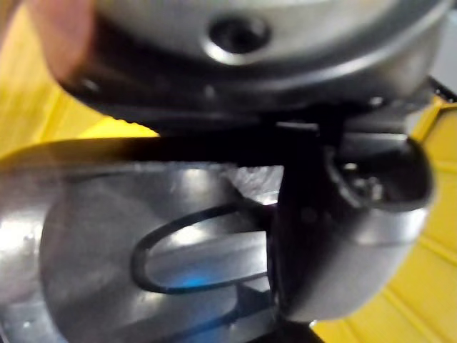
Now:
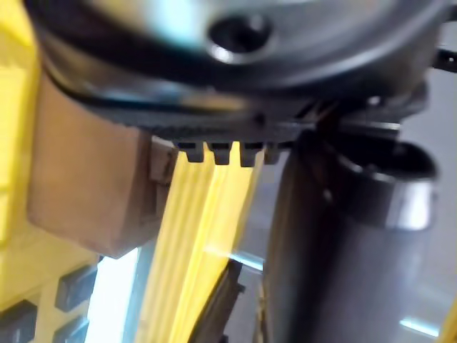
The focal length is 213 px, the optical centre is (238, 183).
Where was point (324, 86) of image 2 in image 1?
on the gripper
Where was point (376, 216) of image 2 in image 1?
moved
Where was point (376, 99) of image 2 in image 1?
on the gripper
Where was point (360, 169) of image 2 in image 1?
on the gripper
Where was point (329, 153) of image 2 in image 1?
on the gripper
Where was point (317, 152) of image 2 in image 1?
on the gripper
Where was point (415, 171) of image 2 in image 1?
on the gripper
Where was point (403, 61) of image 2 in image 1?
on the gripper
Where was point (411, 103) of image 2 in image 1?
on the gripper
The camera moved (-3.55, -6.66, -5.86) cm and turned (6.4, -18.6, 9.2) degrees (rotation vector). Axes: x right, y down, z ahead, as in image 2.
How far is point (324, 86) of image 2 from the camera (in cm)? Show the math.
In image 1: it moves with the camera, so can't triangulate
Depth: about 4.3 cm
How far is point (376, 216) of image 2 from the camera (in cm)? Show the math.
In image 1: it moved, so can't triangulate
Depth: about 4.3 cm
